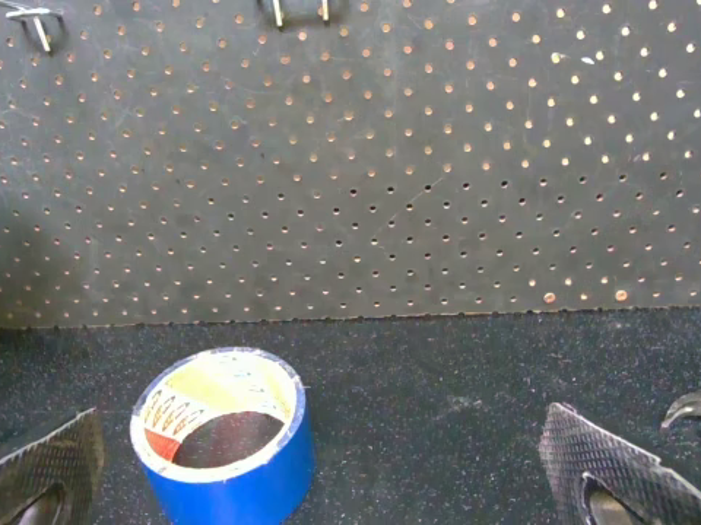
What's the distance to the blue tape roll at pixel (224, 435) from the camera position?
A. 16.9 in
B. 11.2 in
B.
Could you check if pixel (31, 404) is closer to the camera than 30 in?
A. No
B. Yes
B.
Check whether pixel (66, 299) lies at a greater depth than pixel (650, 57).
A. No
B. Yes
B.
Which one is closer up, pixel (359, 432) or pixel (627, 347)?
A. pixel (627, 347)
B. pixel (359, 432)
B.
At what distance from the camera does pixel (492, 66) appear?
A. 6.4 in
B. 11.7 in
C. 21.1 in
B.
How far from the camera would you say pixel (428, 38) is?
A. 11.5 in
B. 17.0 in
A.
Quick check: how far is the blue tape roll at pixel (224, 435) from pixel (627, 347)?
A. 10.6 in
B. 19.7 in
A.
